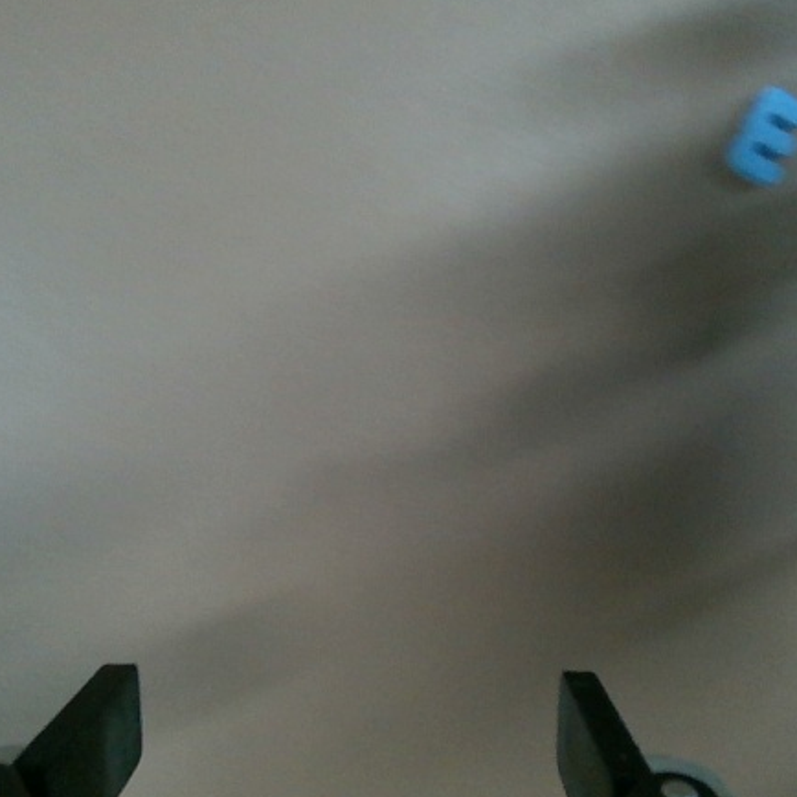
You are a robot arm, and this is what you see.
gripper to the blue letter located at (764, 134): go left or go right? right
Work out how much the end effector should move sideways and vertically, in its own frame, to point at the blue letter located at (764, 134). right 0.174 m, up 0.182 m
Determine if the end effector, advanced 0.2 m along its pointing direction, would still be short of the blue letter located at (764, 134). no
